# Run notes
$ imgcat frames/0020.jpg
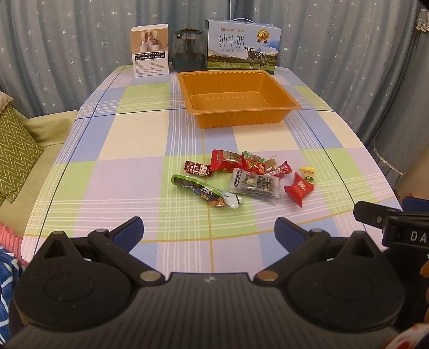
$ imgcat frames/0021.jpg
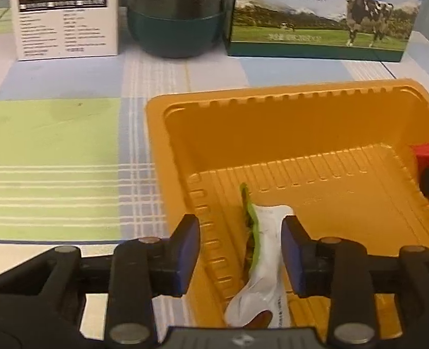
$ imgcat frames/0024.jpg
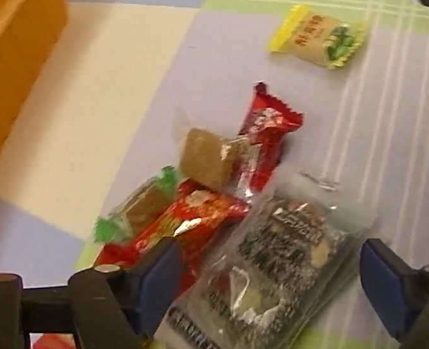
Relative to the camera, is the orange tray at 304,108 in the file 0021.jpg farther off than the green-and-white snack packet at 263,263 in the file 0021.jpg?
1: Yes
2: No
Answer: 1: Yes
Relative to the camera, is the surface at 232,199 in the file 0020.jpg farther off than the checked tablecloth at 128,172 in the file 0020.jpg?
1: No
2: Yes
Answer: 1: No
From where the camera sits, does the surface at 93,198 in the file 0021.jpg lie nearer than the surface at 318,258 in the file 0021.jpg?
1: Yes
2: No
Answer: 2: No
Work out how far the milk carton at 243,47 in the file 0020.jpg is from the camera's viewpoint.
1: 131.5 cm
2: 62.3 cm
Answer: 2: 62.3 cm
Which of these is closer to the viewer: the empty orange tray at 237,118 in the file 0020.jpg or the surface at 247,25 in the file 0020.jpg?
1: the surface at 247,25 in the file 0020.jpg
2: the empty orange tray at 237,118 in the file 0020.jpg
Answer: 2: the empty orange tray at 237,118 in the file 0020.jpg
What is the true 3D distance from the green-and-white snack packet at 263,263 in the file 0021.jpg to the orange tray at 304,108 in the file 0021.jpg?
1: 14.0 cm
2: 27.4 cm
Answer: 1: 14.0 cm
